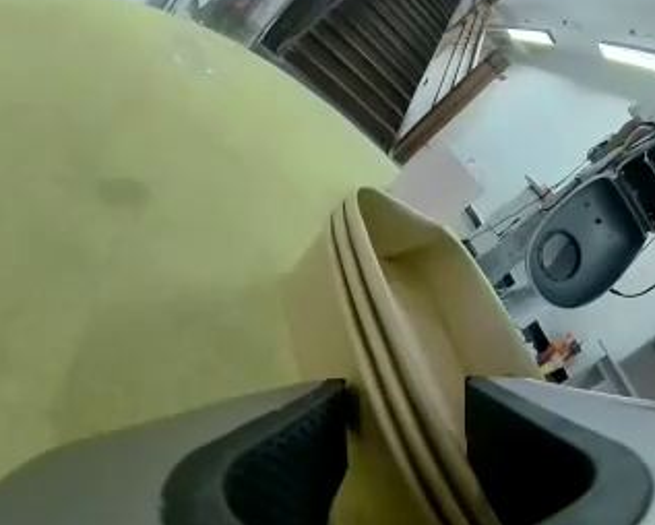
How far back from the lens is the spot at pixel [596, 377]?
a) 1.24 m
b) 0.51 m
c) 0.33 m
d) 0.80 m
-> a
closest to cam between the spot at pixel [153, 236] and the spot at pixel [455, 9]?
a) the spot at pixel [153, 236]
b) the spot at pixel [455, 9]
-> a
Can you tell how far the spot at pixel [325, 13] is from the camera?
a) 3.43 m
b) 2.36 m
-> b
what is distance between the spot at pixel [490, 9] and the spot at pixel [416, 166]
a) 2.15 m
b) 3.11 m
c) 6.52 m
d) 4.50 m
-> d
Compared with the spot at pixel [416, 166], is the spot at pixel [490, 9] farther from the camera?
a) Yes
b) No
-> a
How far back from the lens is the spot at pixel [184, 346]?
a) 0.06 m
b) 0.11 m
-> b
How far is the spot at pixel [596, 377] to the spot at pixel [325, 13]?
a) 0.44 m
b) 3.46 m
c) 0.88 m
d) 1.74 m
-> b
